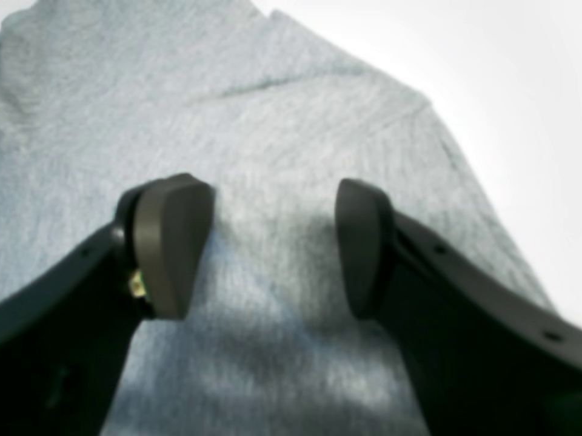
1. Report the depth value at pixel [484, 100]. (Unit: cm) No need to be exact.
14
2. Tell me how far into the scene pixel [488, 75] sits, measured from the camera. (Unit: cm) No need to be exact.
14
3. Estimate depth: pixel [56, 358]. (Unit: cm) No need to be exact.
6
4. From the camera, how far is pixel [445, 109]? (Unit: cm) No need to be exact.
14
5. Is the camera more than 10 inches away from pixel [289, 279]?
No.
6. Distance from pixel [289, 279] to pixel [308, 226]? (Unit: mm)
23
